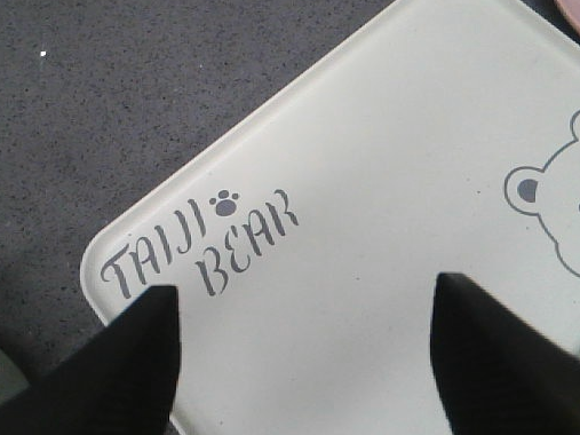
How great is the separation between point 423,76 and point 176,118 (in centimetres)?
18.9

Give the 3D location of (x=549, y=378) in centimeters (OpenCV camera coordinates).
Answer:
(3.6, 2.2, 7.9)

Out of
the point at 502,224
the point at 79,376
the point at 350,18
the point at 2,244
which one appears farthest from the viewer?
the point at 350,18

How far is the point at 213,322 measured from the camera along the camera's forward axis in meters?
0.38

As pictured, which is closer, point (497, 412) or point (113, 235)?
point (497, 412)

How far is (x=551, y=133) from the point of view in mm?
392

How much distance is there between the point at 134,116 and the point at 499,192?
0.27m

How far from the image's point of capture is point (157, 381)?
0.347 feet

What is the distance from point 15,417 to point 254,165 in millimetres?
338

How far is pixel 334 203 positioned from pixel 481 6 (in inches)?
7.67

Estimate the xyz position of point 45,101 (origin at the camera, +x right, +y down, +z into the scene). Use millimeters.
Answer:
(-192, -91, 444)

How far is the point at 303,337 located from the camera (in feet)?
1.21

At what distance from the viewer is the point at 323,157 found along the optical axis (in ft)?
1.32

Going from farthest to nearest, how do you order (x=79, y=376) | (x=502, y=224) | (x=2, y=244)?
(x=2, y=244) > (x=502, y=224) > (x=79, y=376)

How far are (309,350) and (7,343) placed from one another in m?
0.20

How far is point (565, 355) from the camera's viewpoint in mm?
86

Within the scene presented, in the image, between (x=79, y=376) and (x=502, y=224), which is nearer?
(x=79, y=376)

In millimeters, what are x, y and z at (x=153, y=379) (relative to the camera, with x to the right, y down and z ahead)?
(-24, 28, 103)

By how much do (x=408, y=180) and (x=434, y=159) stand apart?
24 millimetres

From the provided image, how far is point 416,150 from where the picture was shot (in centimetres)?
39.9

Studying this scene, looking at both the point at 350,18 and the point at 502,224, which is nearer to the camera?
the point at 502,224

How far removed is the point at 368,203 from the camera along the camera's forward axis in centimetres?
39.1

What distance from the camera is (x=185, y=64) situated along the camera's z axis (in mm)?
442
